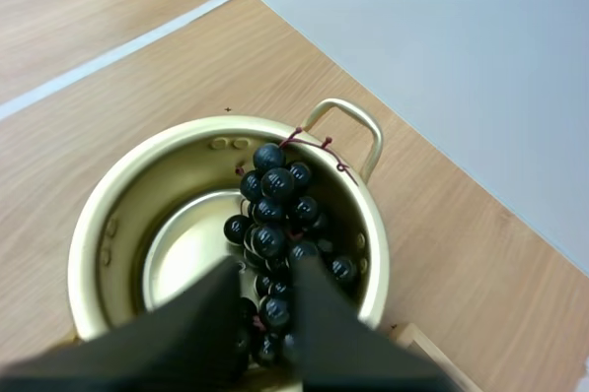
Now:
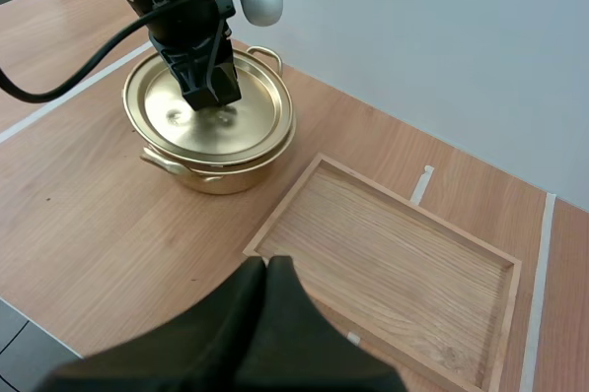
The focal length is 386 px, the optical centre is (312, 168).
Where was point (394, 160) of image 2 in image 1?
[533, 334]
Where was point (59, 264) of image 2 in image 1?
out of view
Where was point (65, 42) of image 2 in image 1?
[40, 2]
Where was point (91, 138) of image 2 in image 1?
[22, 201]
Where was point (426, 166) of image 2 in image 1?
out of view
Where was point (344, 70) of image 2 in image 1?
[480, 143]
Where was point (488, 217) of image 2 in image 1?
out of view
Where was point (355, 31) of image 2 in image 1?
[534, 94]
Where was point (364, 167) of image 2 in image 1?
[480, 345]
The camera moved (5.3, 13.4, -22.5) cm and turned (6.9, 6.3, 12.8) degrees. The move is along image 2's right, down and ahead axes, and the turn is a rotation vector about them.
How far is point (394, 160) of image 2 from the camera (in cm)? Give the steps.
Same point in image 1: (533, 334)
Lens distortion: small
Without the rotation = (533, 334) rotated by (-6.9, -6.3, -12.8) degrees = (525, 330)
Disparity in y = 330 - 160 = 170 px
Pixels from centre = 330 - 168 = 162 px
Depth = (focal length * move down - pixels from centre * move ahead) / disparity = (386 * 13.4 - 162 * (-22.5)) / 170 = (5172.4 - (-3645)) / 170 = 8817.4 / 170 = 51.9 cm
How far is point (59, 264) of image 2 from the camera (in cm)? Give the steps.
Same point in image 1: out of view, so can't triangulate
Depth by eye ~ 35.9 cm
